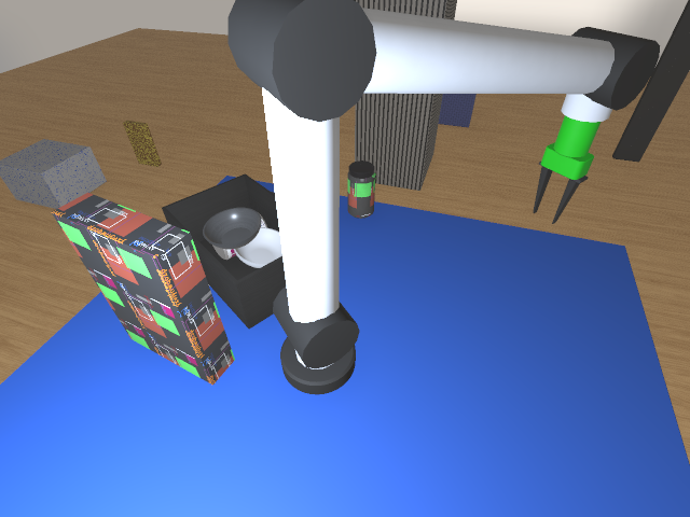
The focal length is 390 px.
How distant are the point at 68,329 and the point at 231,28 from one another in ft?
2.15

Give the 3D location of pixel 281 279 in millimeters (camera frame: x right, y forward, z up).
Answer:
(-115, 714, -38)

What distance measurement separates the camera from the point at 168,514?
0.50m

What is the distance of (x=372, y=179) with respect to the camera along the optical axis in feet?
2.96

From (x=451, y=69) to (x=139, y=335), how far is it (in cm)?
62.4

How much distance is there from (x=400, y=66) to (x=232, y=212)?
540 millimetres

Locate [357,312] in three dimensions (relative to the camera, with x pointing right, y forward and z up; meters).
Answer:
(0.024, 0.748, -0.104)

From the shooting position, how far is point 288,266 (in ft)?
1.59

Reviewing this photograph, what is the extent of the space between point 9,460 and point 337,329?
1.655 ft

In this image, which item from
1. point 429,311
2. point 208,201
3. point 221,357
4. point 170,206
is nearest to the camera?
point 221,357

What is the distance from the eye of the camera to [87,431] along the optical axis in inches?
23.01

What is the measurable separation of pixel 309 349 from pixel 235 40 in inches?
14.81

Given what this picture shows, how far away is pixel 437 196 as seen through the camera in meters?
2.29

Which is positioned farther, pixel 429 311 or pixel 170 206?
pixel 170 206

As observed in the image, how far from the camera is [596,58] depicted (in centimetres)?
52.7

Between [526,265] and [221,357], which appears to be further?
[526,265]

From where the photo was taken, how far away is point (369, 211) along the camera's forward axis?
0.96m

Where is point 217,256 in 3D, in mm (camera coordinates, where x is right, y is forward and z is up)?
(-284, 868, 4)

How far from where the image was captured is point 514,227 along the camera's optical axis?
0.94 meters

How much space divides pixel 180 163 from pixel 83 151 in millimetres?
546

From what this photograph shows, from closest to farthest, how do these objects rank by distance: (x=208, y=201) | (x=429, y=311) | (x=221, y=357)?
(x=221, y=357), (x=429, y=311), (x=208, y=201)

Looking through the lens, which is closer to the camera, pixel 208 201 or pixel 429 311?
pixel 429 311

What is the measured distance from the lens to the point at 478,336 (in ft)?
2.31
